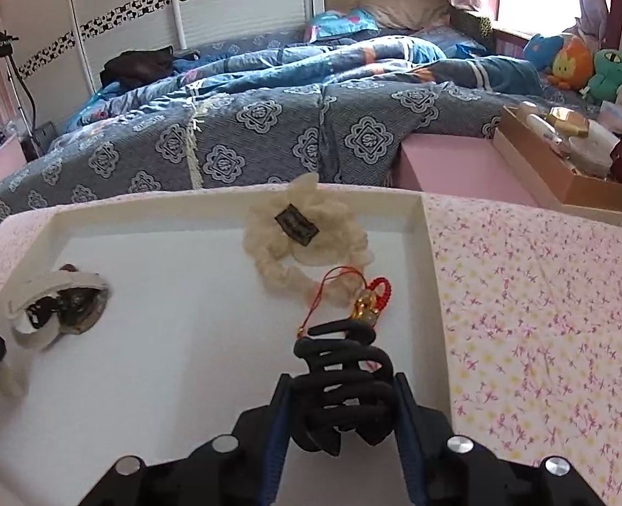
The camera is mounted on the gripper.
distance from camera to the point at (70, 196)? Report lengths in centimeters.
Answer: About 63.4 cm from the camera.
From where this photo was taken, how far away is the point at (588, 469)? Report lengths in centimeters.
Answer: Around 9.7 cm.
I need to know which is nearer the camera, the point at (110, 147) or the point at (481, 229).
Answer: It's the point at (481, 229).
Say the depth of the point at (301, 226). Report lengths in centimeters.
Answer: 20.3 cm, roughly.
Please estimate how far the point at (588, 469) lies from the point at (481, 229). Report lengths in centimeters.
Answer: ~18.0 cm
